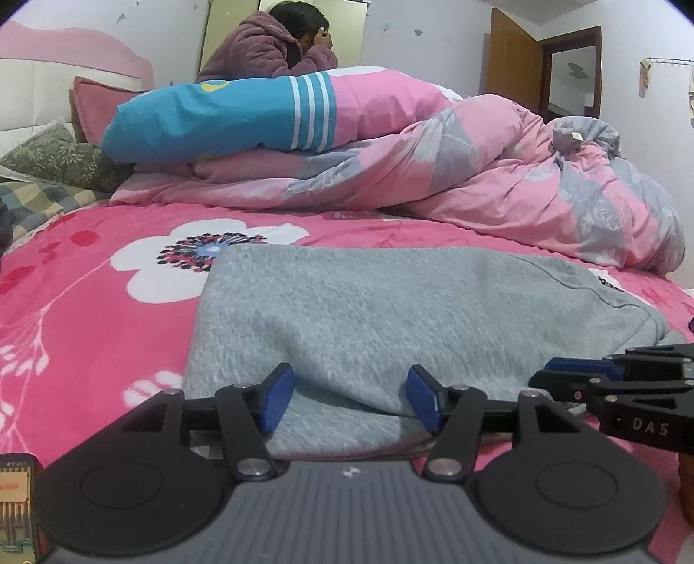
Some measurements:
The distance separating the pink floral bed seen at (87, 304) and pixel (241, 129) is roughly 382 mm.
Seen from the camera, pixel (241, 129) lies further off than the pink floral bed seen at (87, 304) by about 251 mm.
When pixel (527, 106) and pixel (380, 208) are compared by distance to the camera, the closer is pixel (380, 208).
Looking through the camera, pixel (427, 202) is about 623 mm away.
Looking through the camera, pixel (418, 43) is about 1955 mm away.
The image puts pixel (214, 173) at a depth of 521 mm.
